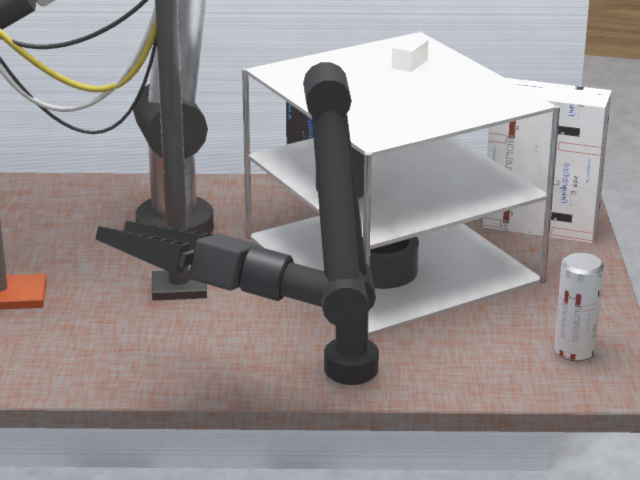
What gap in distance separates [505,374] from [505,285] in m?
0.218

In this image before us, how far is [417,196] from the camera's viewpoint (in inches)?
81.82

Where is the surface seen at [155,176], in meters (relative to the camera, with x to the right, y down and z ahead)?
(-0.237, -0.092, 2.212)

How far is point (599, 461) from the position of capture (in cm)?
306.6

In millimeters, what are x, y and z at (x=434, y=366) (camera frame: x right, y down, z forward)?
(146, 161, 1954)

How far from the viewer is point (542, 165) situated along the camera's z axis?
221.5 cm

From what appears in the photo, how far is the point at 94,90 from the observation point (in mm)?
1973

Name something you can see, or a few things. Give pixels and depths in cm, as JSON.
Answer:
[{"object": "can", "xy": [578, 306], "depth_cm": 192.3}, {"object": "block", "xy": [410, 53], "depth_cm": 211.5}]

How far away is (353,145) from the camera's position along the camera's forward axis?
1918 mm

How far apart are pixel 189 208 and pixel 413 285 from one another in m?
0.357

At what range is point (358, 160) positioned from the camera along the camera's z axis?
2.035m

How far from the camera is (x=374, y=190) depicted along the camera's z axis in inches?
82.45

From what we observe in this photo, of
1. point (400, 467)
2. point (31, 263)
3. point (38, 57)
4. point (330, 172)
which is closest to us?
point (330, 172)

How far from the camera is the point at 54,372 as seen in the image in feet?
6.365

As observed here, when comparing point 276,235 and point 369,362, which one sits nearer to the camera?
point 369,362

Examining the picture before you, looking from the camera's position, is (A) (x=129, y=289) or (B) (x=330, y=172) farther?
(A) (x=129, y=289)

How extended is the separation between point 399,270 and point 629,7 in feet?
10.043

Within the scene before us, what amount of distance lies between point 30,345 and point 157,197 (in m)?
0.336
